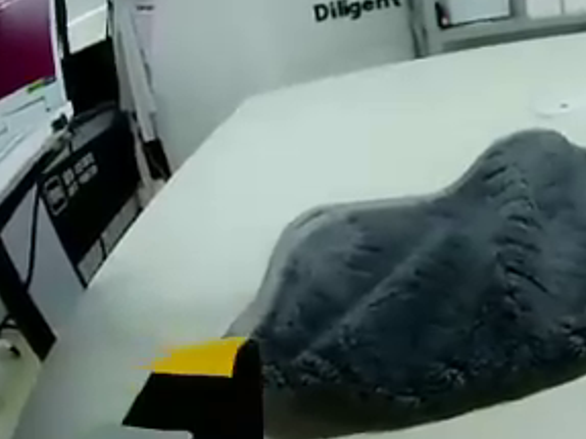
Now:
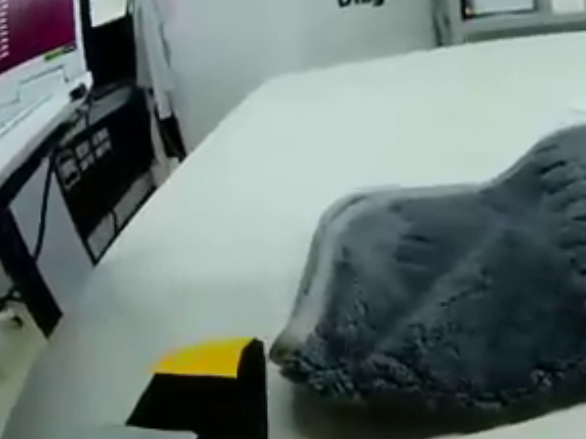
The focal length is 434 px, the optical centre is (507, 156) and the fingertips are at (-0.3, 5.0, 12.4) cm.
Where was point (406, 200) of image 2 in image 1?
[363, 211]
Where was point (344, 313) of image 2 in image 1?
[282, 315]
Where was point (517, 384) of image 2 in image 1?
[434, 381]
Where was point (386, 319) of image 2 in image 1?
[318, 320]
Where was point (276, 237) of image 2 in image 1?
[253, 251]
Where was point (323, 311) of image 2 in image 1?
[264, 313]
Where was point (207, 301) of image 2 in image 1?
[192, 313]
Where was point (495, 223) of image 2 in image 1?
[438, 228]
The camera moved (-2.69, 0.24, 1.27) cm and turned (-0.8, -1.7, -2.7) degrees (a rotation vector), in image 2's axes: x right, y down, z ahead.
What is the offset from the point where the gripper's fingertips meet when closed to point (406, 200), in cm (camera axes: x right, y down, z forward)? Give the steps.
Same point in image 1: (363, 211)
Lens distortion: too large to triangulate
Estimated depth ≈ 26.9 cm
Right of the camera ≈ -6.4 cm
Down from the camera ≈ 2.8 cm
Offset = (right, down, depth) − fingertips = (-6.4, 2.8, 26.9) − (-0.3, 5.0, 12.4) = (-6.1, -2.2, 14.5) cm
If I closed now, would that point be between the fingertips? no
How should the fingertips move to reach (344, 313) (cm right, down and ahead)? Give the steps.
Same point in image 1: (282, 315)
Lens distortion: too large to triangulate
Estimated depth ≈ 14.3 cm
Right of the camera ≈ -6.0 cm
Down from the camera ≈ 5.7 cm
Offset = (right, down, depth) − fingertips = (-6.0, 5.7, 14.3) − (-0.3, 5.0, 12.4) = (-5.7, 0.7, 1.9) cm
If I closed now, would that point be between the fingertips? no
